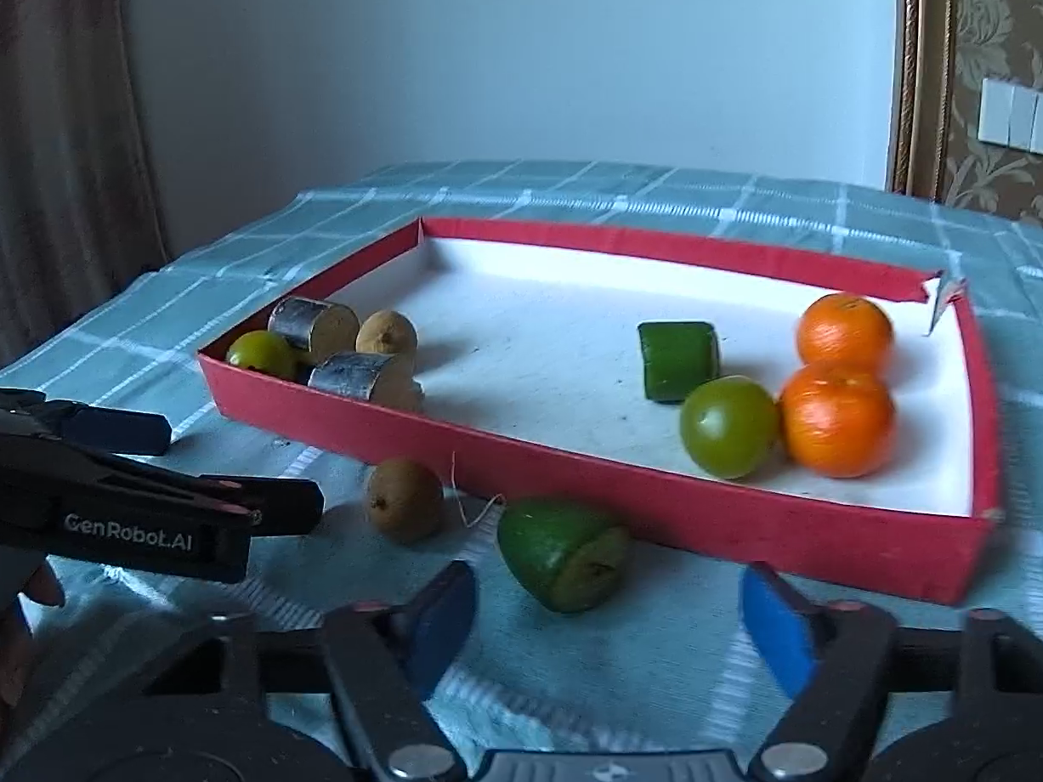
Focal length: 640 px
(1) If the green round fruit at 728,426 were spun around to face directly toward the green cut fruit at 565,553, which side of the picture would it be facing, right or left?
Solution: Left
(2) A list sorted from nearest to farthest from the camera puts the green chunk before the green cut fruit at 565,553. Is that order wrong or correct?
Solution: Wrong
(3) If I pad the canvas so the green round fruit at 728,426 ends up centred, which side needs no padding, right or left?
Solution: Left
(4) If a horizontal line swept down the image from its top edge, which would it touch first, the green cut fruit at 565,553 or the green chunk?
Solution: The green chunk
